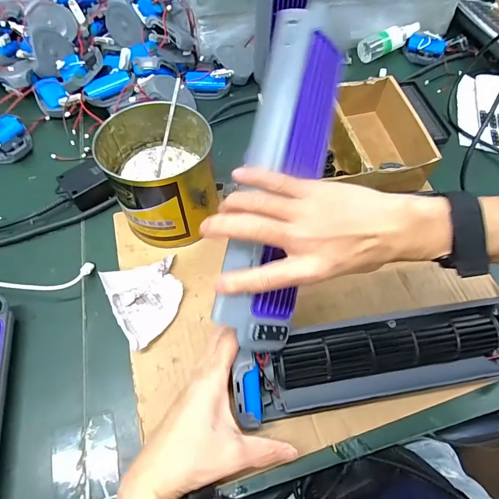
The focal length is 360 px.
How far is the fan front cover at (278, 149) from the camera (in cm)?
30.7
